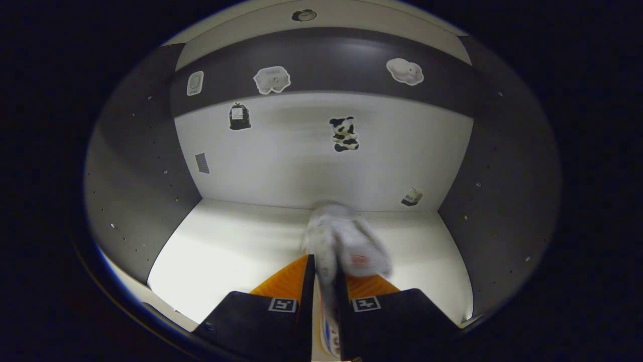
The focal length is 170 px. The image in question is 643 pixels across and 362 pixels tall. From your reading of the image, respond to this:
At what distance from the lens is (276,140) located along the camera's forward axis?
201mm

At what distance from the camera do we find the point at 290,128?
7.44 inches

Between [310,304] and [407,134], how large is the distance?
0.733ft

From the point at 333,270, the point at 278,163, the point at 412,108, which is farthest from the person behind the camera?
the point at 278,163

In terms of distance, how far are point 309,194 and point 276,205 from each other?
7.1 centimetres

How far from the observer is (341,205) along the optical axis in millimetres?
263

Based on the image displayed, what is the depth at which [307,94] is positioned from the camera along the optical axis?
16.0cm

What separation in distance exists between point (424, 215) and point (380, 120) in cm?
21.6

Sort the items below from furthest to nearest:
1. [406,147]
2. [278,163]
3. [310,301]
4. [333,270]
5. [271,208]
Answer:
[271,208]
[278,163]
[406,147]
[333,270]
[310,301]

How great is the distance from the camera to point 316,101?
0.544 feet

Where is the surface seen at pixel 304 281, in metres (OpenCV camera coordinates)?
(-0.012, 0.076, 0.093)

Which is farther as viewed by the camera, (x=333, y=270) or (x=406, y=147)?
(x=406, y=147)

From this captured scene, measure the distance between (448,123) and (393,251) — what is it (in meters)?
0.23

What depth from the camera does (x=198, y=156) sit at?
219 millimetres

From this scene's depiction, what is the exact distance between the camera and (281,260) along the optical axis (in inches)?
7.46

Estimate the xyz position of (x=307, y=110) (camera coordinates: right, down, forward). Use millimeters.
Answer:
(-17, -101, 174)

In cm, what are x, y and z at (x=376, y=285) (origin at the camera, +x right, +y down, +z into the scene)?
(3.6, 7.6, 8.3)

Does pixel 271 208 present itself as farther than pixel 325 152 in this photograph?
Yes

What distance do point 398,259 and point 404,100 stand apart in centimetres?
23.9

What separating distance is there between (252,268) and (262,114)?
0.755 feet

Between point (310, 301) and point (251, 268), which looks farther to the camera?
point (251, 268)

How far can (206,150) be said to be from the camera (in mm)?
211

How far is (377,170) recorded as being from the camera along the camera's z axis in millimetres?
218
